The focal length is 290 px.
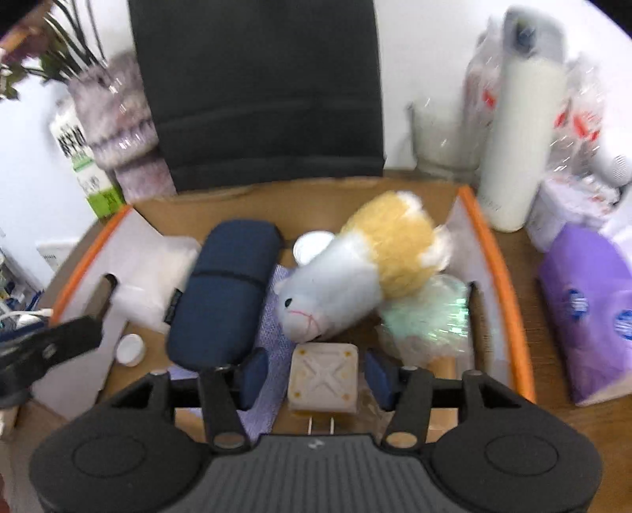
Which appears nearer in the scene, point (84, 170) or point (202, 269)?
point (202, 269)

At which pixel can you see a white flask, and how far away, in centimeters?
(521, 138), 19.2 centimeters

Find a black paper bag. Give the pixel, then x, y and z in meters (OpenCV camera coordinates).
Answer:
(257, 91), at (-0.057, -0.181, 0.229)

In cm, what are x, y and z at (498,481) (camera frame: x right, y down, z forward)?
(3.4, 3.7, 3.8)

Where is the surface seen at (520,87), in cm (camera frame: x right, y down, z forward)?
(17.0, -16.5, 16.1)

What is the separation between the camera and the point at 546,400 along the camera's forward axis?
0.501 feet

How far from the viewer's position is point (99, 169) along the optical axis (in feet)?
1.105

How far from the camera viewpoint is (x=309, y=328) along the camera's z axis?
158 millimetres

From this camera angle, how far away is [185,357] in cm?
18.1

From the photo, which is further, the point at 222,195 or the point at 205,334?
the point at 222,195

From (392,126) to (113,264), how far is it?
1.163ft

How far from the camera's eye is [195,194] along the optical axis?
0.252 metres

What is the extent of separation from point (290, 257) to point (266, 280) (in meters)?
0.046

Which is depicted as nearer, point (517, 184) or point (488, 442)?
point (488, 442)

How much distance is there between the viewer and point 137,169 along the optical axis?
317 millimetres

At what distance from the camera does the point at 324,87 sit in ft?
0.713

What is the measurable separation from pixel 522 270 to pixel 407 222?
16.7 cm

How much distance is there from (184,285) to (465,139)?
33.6cm

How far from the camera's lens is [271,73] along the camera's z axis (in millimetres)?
214

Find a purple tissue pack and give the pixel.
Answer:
(589, 308)
